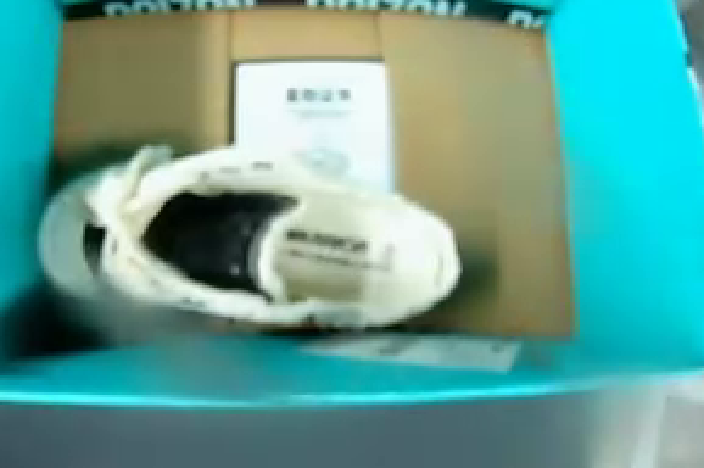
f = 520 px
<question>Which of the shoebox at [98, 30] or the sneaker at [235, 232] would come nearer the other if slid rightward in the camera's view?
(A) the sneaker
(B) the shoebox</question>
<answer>B</answer>
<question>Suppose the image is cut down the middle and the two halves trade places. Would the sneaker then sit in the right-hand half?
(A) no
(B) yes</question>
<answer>B</answer>
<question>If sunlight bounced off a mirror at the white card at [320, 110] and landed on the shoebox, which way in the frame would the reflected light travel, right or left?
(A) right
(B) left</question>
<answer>B</answer>
